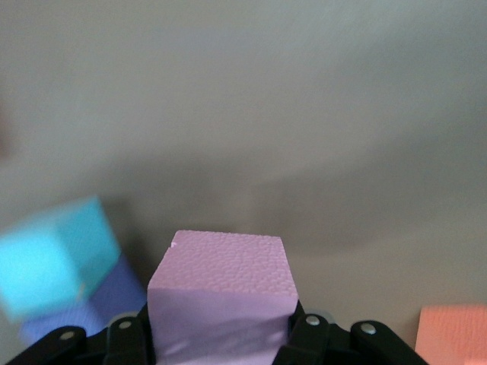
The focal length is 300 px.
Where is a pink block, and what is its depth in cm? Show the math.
Position in the image: (222, 294)
Edge pixels: (148, 298), (297, 298)
Size in pixels = 297 - 148 = 149 px
Real size ≈ 5.6 cm
Distance = focal length × real size / size in pixels = 300 × 5.6 / 149 = 11.3 cm
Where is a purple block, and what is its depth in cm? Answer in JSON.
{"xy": [120, 294], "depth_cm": 24.2}
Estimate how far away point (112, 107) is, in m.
0.225
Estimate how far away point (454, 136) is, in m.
0.228
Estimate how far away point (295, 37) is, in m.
0.209
